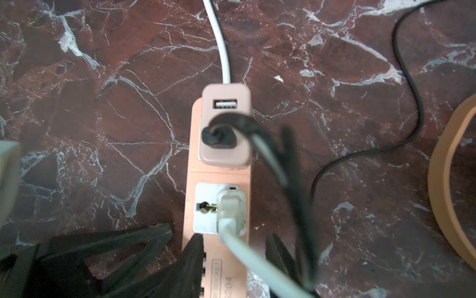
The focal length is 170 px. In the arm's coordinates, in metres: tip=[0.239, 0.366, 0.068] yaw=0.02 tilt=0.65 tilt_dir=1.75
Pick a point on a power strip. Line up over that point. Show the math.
Power strip: at (225, 272)
Spot straight below the gripper: (235, 242)
Error right in the picture ≈ -0.010 m
Error up in the picture ≈ -0.028 m
Picture right, in the arm's axes = (cos(yaw), sin(yaw)) = (cos(0.02), sin(0.02)) = (1.000, 0.020)
Picture up, in the arm's axes = (-sin(yaw), cos(yaw)) = (-0.020, 1.000)
Move = error right × picture right + error up × picture up = -0.010 × (1.000, 0.020) + (-0.028) × (-0.020, 1.000) = (-0.009, -0.028) m
New position = tip + move = (0.239, 0.366) + (-0.009, -0.028) = (0.230, 0.338) m
Length of the move = √((-0.009)² + (-0.028)²) = 0.029 m
Already lined up (within 0.02 m)? 0.029 ≥ 0.02, so no
